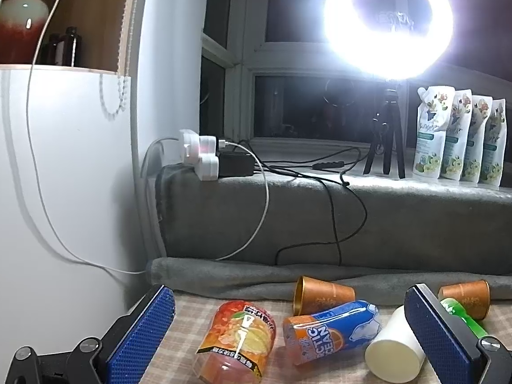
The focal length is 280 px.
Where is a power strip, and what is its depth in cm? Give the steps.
Pixel: (201, 156)
Endpoints: (197, 134), (200, 180)
Apparent size = sqrt((200 - 197)^2 + (180 - 134)^2) = 46 px
True size: about 7.7 cm
Depth = focal length * true size / apparent size = 280 * 7.7 / 46 = 46.9 cm
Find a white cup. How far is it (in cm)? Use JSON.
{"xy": [393, 349], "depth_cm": 27.0}
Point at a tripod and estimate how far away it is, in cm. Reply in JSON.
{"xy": [387, 120], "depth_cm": 47.4}
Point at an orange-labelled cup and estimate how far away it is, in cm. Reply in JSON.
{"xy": [235, 349], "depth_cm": 24.8}
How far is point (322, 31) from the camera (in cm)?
101.4
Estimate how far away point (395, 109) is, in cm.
48.6
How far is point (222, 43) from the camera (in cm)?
96.4
